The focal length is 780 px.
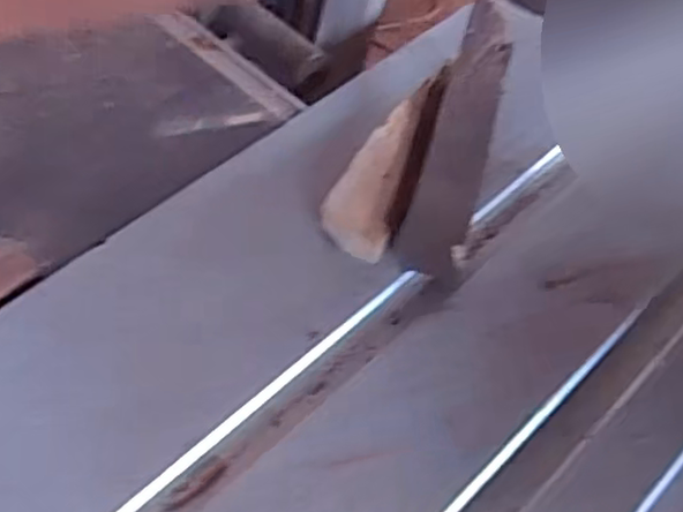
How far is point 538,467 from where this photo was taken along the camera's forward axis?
1.291 feet

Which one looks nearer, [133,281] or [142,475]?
[142,475]

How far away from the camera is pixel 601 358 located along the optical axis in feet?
1.398

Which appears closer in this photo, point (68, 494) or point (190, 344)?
point (68, 494)

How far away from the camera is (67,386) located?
40.8 centimetres

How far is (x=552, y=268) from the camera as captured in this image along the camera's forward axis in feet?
1.514

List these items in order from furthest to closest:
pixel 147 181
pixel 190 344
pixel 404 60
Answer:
pixel 404 60
pixel 147 181
pixel 190 344

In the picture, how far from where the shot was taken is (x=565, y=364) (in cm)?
42.4

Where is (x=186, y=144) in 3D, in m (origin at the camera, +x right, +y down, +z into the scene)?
(-0.100, -0.072, 0.510)

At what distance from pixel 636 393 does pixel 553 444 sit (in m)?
0.056

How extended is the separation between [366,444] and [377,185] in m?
0.151

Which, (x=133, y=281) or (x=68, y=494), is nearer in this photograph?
(x=68, y=494)

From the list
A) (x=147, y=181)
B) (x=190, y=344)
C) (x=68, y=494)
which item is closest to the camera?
(x=68, y=494)

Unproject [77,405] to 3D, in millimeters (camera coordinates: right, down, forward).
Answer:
(-135, 76, 404)

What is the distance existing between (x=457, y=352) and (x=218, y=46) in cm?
28.9

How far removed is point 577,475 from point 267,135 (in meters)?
0.285

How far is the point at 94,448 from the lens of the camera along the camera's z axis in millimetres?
392

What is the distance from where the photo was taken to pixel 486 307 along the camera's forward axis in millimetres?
441

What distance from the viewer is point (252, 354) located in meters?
0.424

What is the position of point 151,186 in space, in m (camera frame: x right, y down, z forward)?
(-0.117, -0.043, 0.486)

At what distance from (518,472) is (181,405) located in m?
0.175

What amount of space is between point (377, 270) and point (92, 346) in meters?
0.163

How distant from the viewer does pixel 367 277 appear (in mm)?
453
